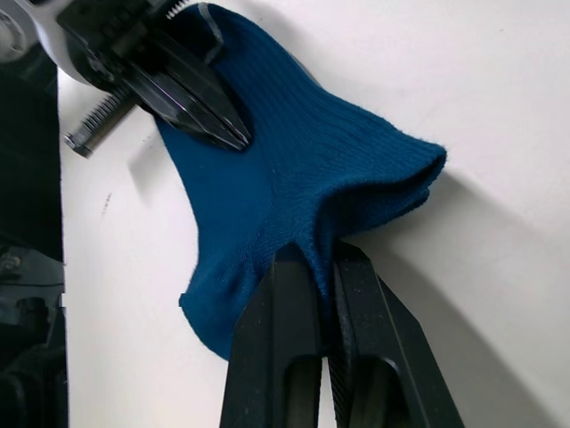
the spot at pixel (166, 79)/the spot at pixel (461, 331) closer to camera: spot at pixel (461, 331)
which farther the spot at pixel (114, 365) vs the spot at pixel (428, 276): spot at pixel (114, 365)
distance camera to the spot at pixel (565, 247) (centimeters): 9
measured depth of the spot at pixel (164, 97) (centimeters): 16
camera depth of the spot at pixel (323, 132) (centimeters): 13
